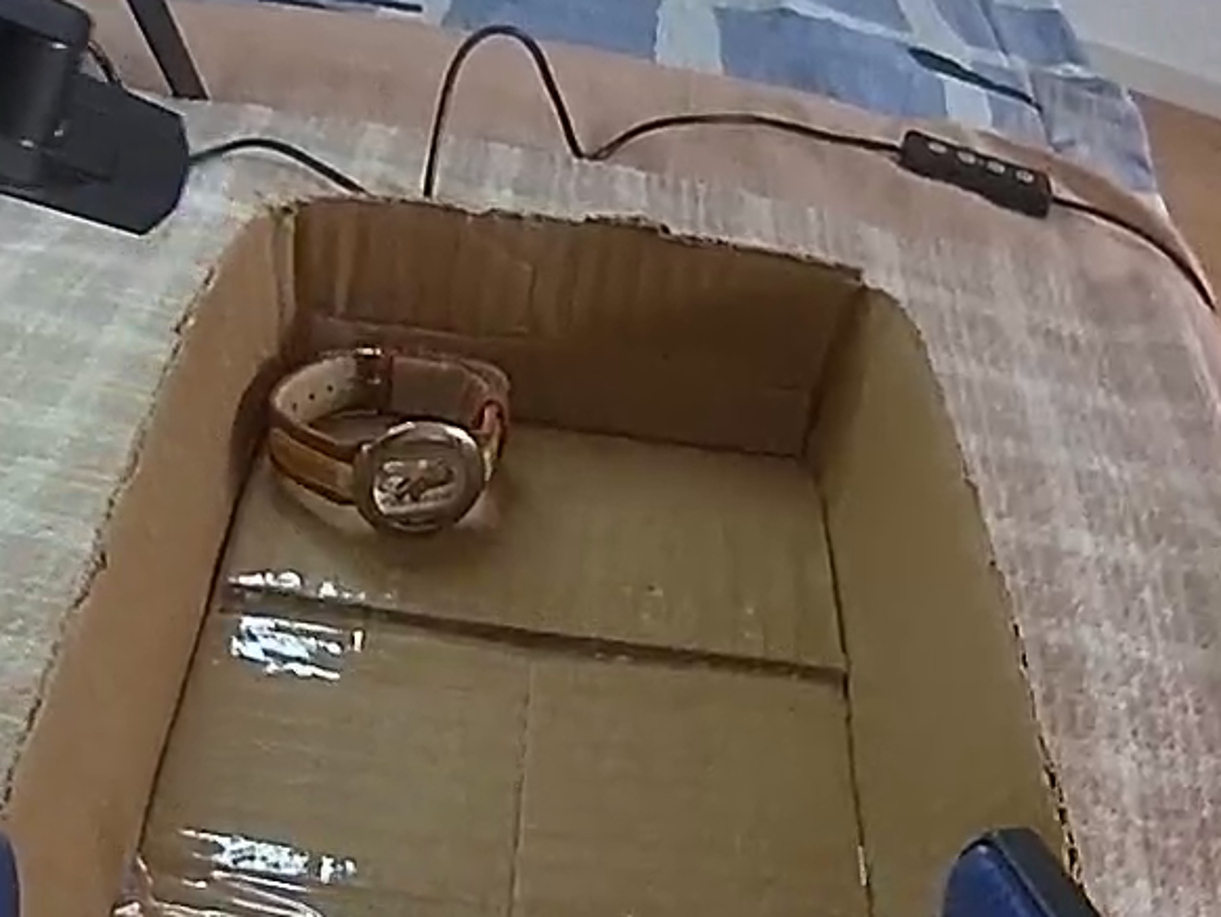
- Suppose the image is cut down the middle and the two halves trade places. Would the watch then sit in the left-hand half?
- no
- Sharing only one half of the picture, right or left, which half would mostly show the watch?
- left
